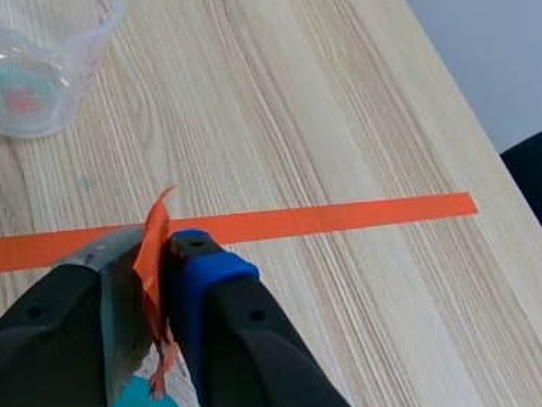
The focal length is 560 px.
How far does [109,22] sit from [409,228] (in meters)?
0.258

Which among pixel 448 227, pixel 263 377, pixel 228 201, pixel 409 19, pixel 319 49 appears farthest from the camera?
pixel 409 19

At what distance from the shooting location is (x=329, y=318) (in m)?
0.349

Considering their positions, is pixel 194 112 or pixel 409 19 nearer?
pixel 194 112

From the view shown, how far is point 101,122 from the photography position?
351 millimetres

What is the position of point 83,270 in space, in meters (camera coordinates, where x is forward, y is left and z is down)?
(0.099, 0.034, 0.012)

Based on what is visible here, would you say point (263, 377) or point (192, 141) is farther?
point (192, 141)

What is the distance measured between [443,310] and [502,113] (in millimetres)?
721

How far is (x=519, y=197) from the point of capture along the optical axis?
0.499m

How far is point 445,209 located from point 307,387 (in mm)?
401

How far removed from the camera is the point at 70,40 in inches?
10.10

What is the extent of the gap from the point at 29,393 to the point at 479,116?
41.56 inches

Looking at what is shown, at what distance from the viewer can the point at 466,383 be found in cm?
37.0

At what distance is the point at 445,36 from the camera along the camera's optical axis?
0.950 metres

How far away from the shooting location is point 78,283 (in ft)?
0.311

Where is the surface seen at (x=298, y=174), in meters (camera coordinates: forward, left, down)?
(0.403, -0.019, -0.020)

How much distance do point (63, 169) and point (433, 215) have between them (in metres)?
0.274

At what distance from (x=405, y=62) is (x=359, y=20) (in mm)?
57

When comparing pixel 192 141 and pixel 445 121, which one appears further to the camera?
pixel 445 121

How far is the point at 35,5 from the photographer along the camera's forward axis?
37.8 centimetres

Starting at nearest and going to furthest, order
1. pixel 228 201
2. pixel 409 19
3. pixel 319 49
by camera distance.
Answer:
pixel 228 201
pixel 319 49
pixel 409 19

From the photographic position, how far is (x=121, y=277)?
0.106m

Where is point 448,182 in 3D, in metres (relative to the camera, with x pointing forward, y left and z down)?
(0.469, -0.142, -0.016)
